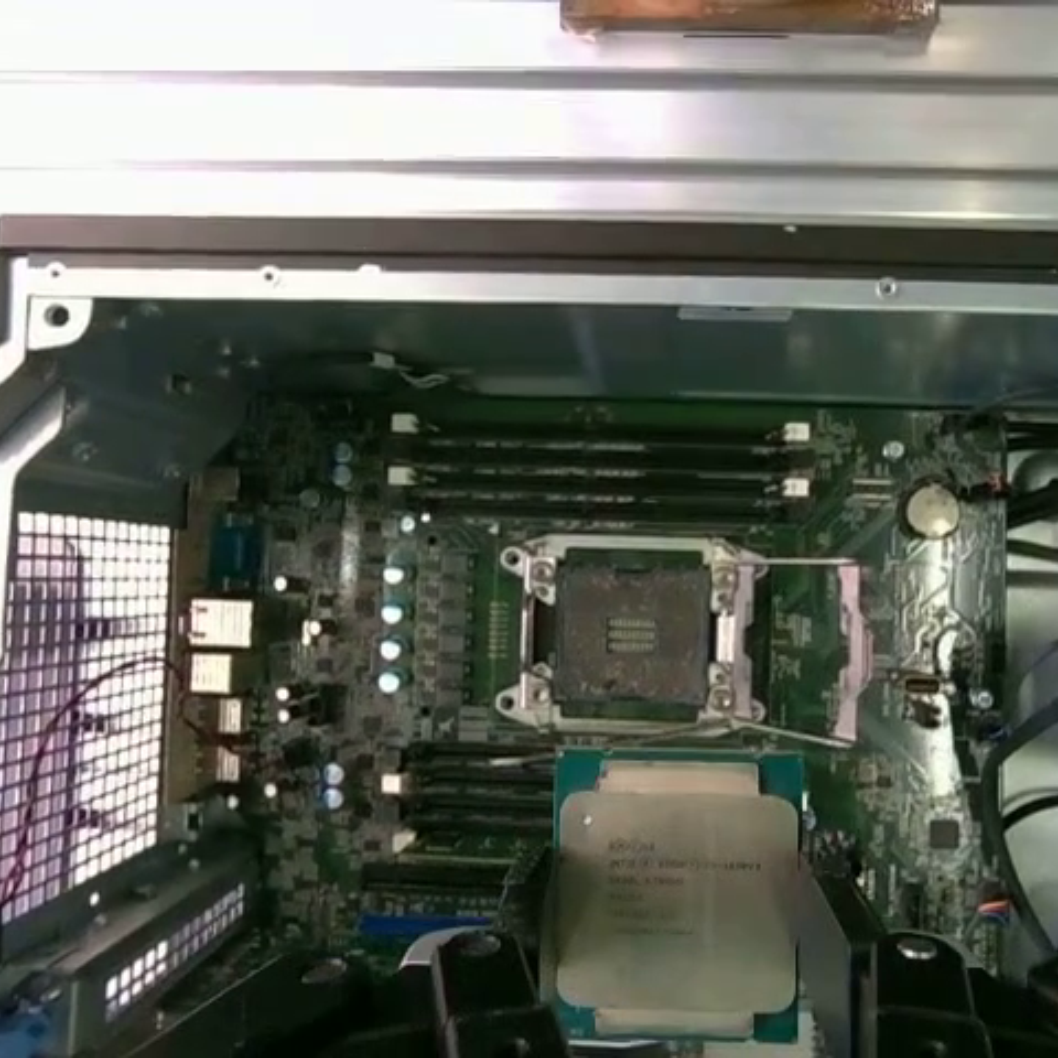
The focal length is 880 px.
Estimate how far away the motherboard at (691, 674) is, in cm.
33.8
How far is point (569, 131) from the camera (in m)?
0.195
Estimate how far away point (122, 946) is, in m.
0.255
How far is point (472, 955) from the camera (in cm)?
10.6
